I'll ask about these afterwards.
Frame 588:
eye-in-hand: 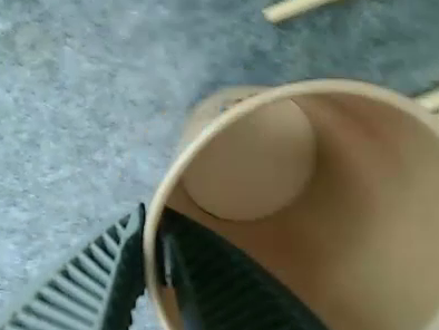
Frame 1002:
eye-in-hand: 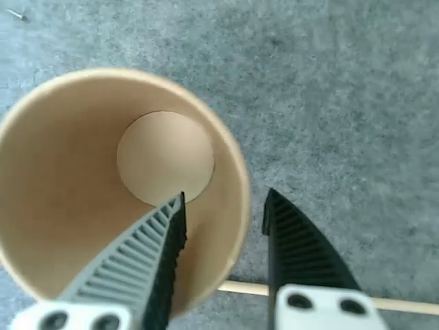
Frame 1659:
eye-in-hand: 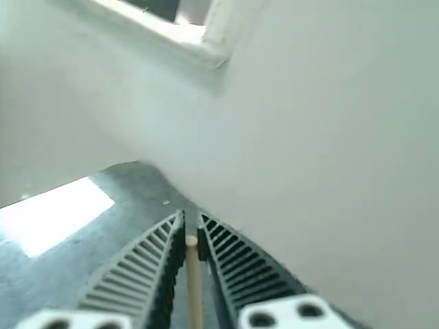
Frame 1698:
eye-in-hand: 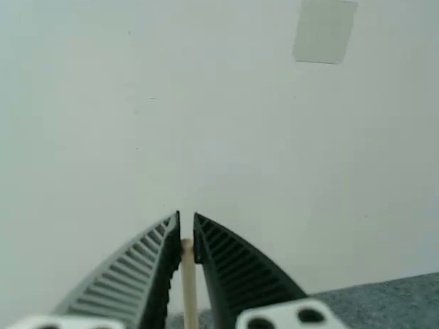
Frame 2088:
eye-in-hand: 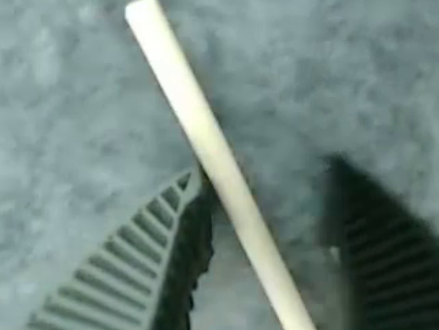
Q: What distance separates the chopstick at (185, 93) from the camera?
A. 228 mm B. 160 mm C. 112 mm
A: C
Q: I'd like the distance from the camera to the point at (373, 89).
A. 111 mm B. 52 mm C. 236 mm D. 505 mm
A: A
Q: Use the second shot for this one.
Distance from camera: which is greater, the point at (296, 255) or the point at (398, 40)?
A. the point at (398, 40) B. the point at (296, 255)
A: A
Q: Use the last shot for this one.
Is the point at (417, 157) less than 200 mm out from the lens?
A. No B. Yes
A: B
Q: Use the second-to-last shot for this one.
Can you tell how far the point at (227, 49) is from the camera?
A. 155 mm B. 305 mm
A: B
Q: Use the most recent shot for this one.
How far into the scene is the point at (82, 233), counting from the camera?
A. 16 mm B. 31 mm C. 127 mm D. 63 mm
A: C
